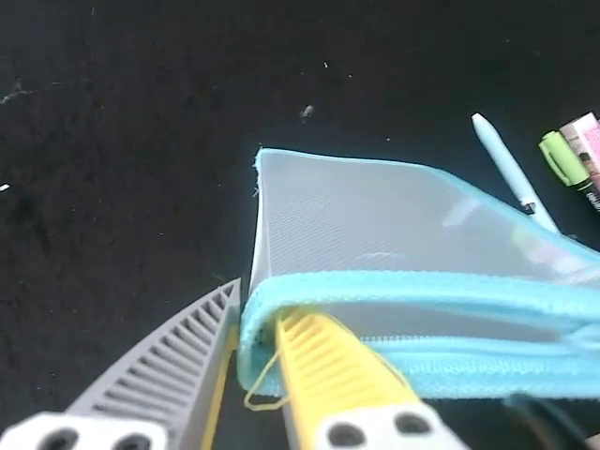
Estimate the true distance between pixel (553, 181) and the green marker near (562, 159). [centimetres] Leave out the unit.
=> 1.7
Q: distance between the light-blue pen near (511, 172) and pixel (13, 252) (centimetres)? Leave out the unit.
=> 36.0
The light-blue pen near (511, 172) closer than 45 cm to the lens?
=> yes
